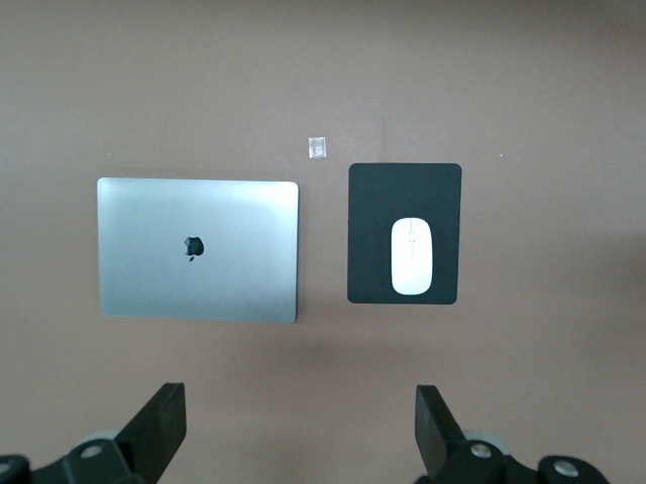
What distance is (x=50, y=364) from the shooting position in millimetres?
618

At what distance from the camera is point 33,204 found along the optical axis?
593mm

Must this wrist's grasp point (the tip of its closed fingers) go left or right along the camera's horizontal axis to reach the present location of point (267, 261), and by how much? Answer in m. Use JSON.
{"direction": "left", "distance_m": 0.075}

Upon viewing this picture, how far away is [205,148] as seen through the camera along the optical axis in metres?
0.57

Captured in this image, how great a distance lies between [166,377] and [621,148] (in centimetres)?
75.1

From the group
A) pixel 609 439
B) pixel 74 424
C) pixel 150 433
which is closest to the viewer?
pixel 150 433

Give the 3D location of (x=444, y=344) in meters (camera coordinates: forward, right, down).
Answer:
(0.584, 0.177, 0.147)

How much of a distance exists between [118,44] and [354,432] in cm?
67.8

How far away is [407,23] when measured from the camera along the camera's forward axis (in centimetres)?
54.0

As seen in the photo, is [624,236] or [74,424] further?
[74,424]

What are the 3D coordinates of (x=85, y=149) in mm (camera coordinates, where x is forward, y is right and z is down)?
(581, -361, -145)

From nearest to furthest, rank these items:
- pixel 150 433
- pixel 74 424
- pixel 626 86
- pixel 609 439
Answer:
pixel 150 433 → pixel 626 86 → pixel 609 439 → pixel 74 424

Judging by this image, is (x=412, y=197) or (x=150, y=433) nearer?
(x=150, y=433)

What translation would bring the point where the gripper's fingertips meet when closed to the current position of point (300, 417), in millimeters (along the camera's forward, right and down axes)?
(442, -30, 205)

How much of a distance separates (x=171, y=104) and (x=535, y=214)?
1.807 feet

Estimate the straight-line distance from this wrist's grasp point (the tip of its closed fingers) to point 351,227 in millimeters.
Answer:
421

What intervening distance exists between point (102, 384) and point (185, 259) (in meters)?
0.25

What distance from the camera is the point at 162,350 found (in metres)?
0.61

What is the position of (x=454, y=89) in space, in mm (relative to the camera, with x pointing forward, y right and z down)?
(546, 180, -221)

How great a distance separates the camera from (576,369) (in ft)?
1.90

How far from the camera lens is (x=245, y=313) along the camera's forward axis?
23.02 inches

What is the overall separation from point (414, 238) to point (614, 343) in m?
0.34

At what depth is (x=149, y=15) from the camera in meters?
0.56

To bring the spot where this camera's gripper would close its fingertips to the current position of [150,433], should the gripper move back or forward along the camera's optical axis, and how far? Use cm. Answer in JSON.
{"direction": "back", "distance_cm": 4.2}

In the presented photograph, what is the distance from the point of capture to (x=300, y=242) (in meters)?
0.58

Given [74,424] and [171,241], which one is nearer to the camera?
[171,241]
